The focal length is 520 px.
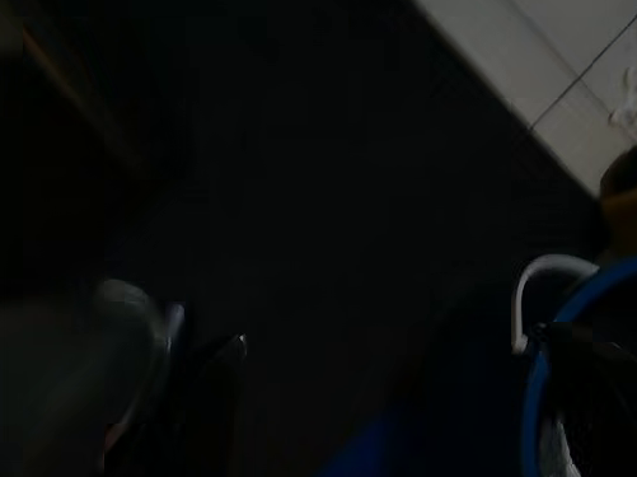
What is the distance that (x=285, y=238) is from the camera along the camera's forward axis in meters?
0.664

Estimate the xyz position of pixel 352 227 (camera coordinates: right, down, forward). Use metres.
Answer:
(0.046, -0.015, 0.680)

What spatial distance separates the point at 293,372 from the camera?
2.138ft

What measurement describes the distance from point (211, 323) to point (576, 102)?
2.028ft

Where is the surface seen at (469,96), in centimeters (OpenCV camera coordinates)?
(21.8, -20.5, 72.5)

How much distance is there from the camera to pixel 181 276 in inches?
25.14

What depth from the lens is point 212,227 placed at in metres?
0.652

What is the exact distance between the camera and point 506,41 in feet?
2.447

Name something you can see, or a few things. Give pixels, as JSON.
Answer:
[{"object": "blue bucket", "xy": [604, 303]}]

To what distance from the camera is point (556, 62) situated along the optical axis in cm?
75.5

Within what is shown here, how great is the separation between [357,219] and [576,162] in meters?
0.350

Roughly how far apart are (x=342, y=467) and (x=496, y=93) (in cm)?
55.8

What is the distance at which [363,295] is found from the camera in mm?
674

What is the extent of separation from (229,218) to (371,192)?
0.624ft

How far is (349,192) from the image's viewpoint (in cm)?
68.4
